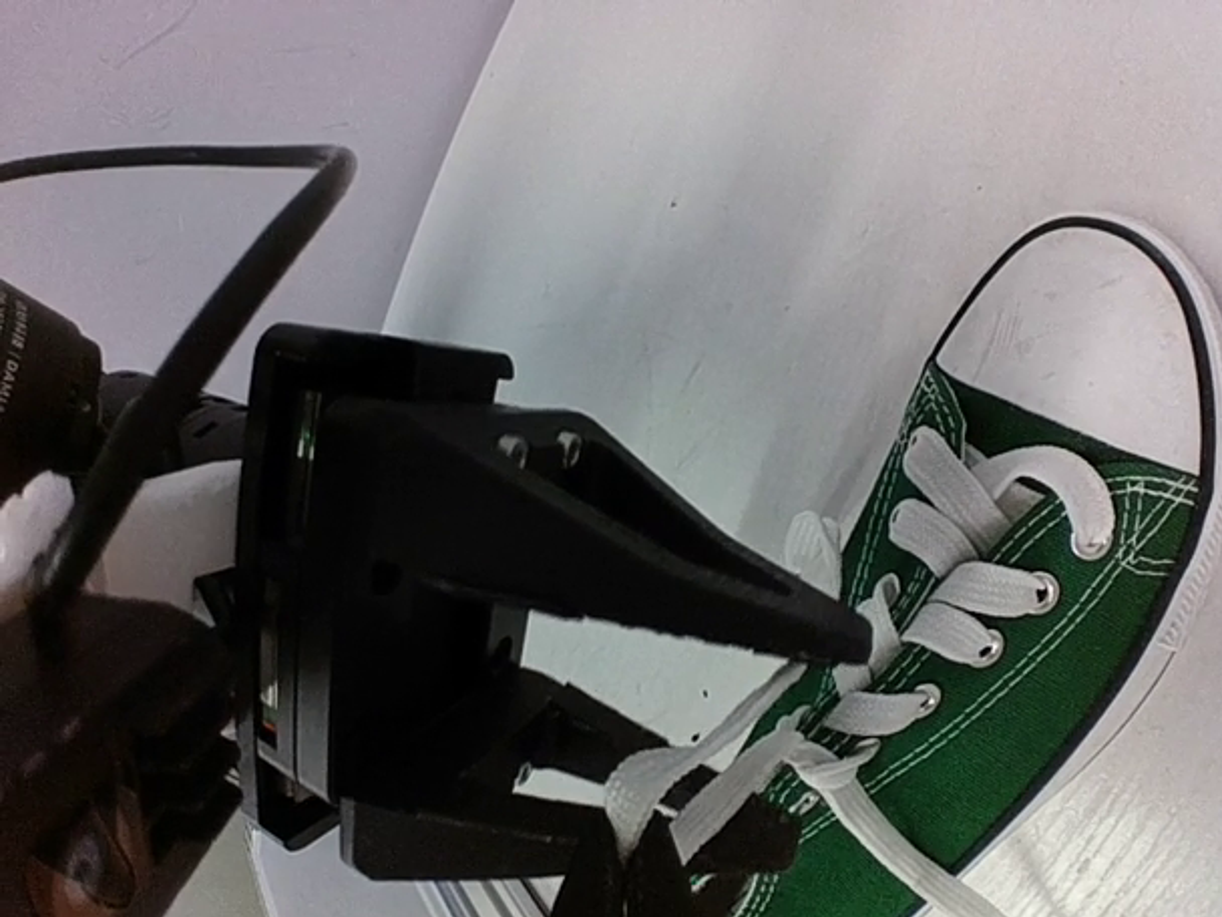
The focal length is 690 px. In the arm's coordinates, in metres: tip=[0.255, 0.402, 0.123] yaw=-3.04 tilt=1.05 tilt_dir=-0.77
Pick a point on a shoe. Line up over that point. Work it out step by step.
Shoe: at (1026, 564)
Where the gripper would land: (644, 830)
Error right in the image ≈ 0.034 m
Error up in the image ≈ 0.042 m
Image right, in the arm's axes = (cos(yaw), sin(yaw)) = (cos(-3.04), sin(-3.04)) = (-0.995, -0.101)
Image up, in the arm's axes = (-sin(yaw), cos(yaw)) = (0.101, -0.995)
Move = error right · image right + error up · image up = 0.034 · (-0.995, -0.101) + 0.042 · (0.101, -0.995) = (-0.030, -0.045) m
Target = tip + move = (0.255, 0.402) + (-0.030, -0.045) = (0.225, 0.357) m
Length of the move = √((-0.030)² + (-0.045)²) = 0.054 m
Already lined up (within 0.02 m)? 0.054 ≥ 0.02, so no
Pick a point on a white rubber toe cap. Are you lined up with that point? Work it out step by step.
White rubber toe cap: at (1074, 332)
Where the gripper would land: (644, 830)
Error right in the image ≈ 0.055 m
Error up in the image ≈ 0.089 m
Image right, in the arm's axes = (cos(yaw), sin(yaw)) = (cos(-3.04), sin(-3.04)) = (-0.995, -0.101)
Image up, in the arm's axes = (-sin(yaw), cos(yaw)) = (0.101, -0.995)
Move = error right · image right + error up · image up = 0.055 · (-0.995, -0.101) + 0.089 · (0.101, -0.995) = (-0.046, -0.094) m
Target = tip + move = (0.255, 0.402) + (-0.046, -0.094) = (0.209, 0.308) m
Length of the move = √((-0.046)² + (-0.094)²) = 0.105 m
Lined up (within 0.02 m)? 0.105 ≥ 0.02, so no
